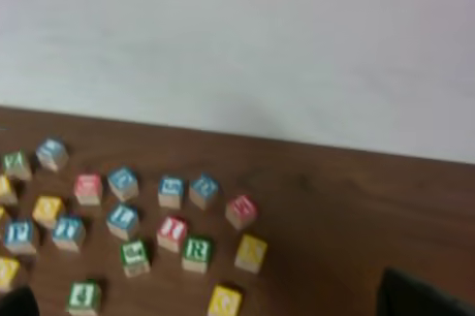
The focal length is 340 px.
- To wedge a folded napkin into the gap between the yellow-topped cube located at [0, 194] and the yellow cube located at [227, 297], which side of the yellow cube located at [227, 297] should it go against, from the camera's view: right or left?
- Left
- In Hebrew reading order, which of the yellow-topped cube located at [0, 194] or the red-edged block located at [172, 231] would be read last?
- The yellow-topped cube
